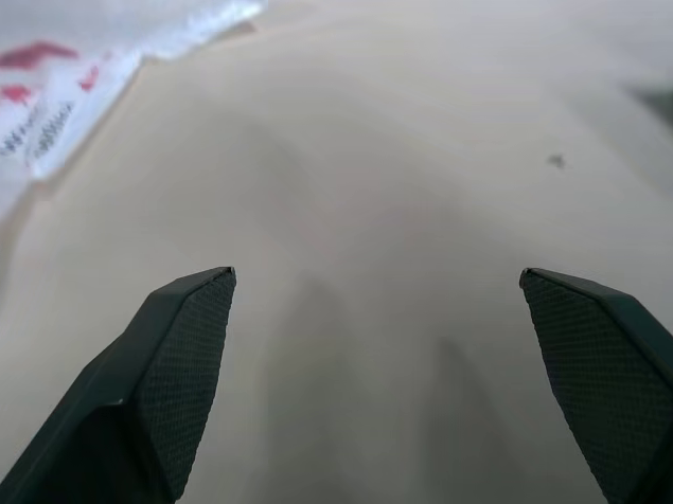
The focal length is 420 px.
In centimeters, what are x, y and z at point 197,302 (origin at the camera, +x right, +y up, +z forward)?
(-2.6, -1.0, 7.9)

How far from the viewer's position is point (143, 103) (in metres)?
0.209

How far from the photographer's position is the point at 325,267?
5.30 inches

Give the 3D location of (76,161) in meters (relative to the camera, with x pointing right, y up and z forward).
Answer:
(-0.112, 0.039, 0.179)

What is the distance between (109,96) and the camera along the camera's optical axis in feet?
0.705

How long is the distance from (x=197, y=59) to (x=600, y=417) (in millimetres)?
255

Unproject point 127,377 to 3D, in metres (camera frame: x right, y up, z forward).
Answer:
(-0.030, -0.018, 0.059)

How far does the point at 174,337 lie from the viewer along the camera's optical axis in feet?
0.223

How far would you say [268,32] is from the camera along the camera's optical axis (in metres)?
0.267

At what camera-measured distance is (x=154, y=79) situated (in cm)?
22.6

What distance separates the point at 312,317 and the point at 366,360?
0.066 feet

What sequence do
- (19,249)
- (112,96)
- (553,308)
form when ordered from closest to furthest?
(553,308) → (19,249) → (112,96)

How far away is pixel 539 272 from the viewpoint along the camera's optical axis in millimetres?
95

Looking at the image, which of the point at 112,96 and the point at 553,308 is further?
the point at 112,96

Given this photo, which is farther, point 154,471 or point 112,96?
point 112,96

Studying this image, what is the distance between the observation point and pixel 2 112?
19.3cm

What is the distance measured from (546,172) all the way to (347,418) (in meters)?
0.128

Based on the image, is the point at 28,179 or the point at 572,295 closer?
the point at 572,295

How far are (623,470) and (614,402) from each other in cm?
1.0

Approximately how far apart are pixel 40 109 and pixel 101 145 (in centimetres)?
4.7

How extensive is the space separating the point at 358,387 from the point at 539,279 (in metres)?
0.051

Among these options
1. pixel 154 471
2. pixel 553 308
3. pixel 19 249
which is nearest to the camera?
pixel 154 471

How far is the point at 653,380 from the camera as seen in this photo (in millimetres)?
60
